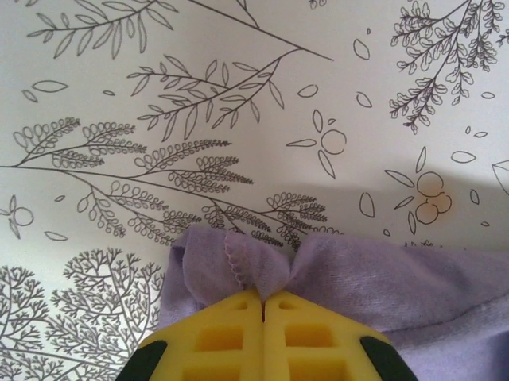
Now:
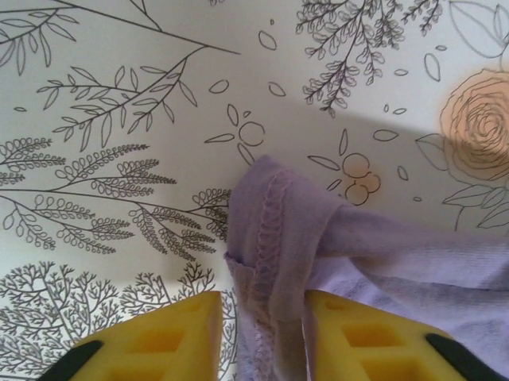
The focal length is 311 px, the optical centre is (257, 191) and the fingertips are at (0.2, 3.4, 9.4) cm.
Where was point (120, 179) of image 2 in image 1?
[198, 174]
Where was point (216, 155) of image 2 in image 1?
[296, 159]
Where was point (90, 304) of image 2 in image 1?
[151, 295]
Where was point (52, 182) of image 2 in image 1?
[131, 169]
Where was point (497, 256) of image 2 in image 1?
out of view
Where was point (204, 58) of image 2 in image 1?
[297, 60]
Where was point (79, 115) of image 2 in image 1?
[165, 105]
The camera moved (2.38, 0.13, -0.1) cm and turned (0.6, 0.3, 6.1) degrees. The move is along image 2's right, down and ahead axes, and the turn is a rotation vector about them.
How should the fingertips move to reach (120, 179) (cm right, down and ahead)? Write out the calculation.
Same point in image 1: (198, 174)
Lens distortion: small
Without the rotation = (198, 174) rotated by (-0.6, -0.3, -6.1) degrees = (195, 184)
Shift in x = 195 - 120 = 75 px
Pixels from centre = 195 - 257 = -62 px
Depth = (focal length * move right - pixels from centre * move ahead) / shift = (311 * 2.38 - (-62) * (-0.1)) / 75 = (740.18 - 6.2) / 75 = 733.98 / 75 = 9.8 cm
Right of the camera = (x - centre x) * depth / focal length = (120 - 257) * 9.8 / 311 = -4.3 cm
Down from the camera = (y - centre y) * depth / focal length = (179 - 191) * 9.8 / 311 = -0.4 cm
From the fingertips = (right, down, depth) - fingertips = (-4.3, -0.4, 9.8) - (0.2, 3.4, 9.4) = (-4.5, -3.8, 0.4) cm
Is that point where the fingertips would close? no
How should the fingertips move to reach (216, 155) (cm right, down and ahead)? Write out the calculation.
Same point in image 1: (296, 159)
Lens distortion: small
Without the rotation = (296, 159) rotated by (-0.6, -0.3, -6.1) degrees = (291, 158)
Shift in x = 291 - 216 = 75 px
Pixels from centre = 291 - 257 = 34 px
Depth = (focal length * move right - pixels from centre * move ahead) / shift = (311 * 2.38 - 34 * (-0.1)) / 75 = (740.18 - (-3.4)) / 75 = 743.58 / 75 = 9.9 cm
Right of the camera = (x - centre x) * depth / focal length = (216 - 257) * 9.9 / 311 = -1.3 cm
Down from the camera = (y - centre y) * depth / focal length = (155 - 191) * 9.9 / 311 = -1.1 cm
From the fingertips = (right, down, depth) - fingertips = (-1.3, -1.1, 9.9) - (0.2, 3.4, 9.4) = (-1.5, -4.5, 0.5) cm
Is that point where the fingertips would close? no
